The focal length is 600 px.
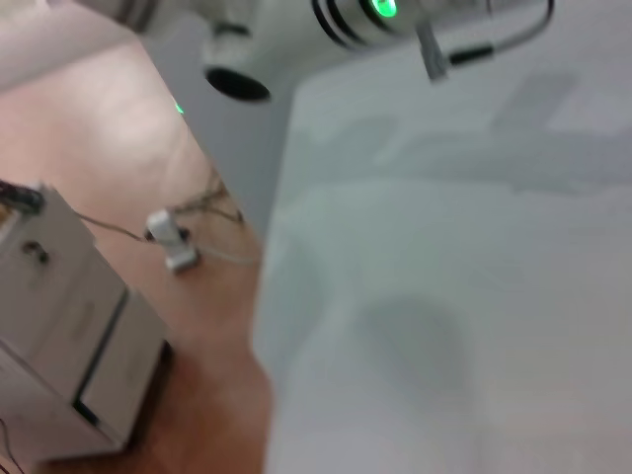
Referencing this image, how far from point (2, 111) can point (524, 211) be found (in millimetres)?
3934

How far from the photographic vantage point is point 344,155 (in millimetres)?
541

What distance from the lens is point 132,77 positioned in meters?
3.351

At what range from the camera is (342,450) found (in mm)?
321

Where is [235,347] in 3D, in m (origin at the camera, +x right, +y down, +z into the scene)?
(-0.222, 0.277, 1.524)

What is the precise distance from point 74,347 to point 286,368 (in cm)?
103.2

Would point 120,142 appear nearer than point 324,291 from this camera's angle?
No

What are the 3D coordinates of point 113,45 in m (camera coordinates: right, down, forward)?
(-1.373, -1.263, 3.955)

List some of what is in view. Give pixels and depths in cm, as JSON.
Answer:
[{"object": "grey cabinet", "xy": [69, 326], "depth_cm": 126.5}]

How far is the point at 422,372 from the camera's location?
0.341 m

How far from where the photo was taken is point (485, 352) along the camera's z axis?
1.106 ft

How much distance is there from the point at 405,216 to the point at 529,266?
0.106 metres

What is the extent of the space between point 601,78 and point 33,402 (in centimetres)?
117.7

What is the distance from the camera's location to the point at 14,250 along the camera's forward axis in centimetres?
116.7

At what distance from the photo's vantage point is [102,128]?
293.4 centimetres

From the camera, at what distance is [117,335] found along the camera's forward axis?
4.598ft

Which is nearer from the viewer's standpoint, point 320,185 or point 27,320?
point 320,185

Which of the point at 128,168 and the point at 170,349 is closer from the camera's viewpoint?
the point at 170,349
